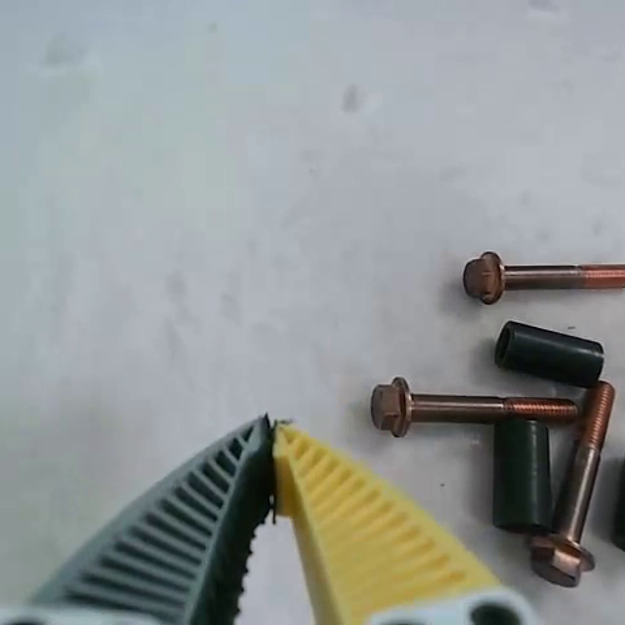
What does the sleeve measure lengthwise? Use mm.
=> I'd guess 38 mm.
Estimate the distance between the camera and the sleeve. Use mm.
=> Around 203 mm.
